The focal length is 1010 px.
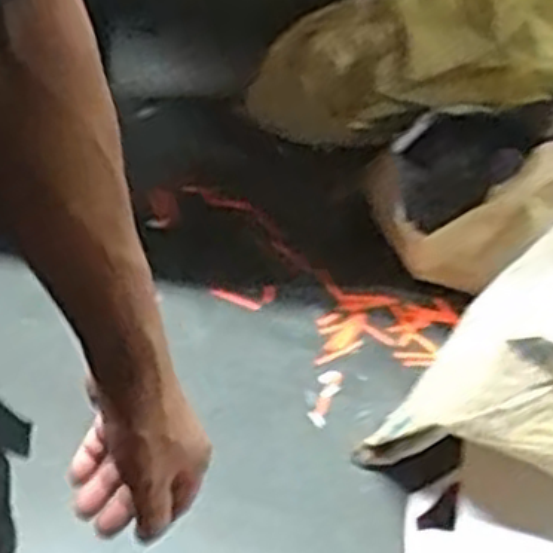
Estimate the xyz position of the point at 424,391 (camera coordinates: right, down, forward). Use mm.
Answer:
(212, 166, 1437)

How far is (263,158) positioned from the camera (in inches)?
77.70

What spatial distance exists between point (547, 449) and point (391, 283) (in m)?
0.683

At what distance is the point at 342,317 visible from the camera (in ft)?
5.491

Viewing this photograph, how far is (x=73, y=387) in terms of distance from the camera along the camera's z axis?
4.590 ft

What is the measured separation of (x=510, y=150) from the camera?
1755 millimetres

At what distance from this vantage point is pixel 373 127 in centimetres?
184.1

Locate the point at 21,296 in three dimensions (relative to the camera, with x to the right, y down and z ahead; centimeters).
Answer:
(-35.8, 2.9, 140.7)

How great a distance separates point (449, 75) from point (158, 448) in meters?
1.304

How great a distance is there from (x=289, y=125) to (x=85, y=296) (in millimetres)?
1397

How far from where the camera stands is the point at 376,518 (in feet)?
4.648

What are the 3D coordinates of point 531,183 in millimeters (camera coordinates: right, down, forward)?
(395, -141, 1585)

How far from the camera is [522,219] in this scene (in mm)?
1640

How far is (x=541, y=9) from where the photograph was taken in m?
1.771

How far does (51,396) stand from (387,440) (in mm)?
481

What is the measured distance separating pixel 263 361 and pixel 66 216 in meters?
1.100

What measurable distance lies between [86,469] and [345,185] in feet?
4.123

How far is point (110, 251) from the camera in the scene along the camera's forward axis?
545 mm
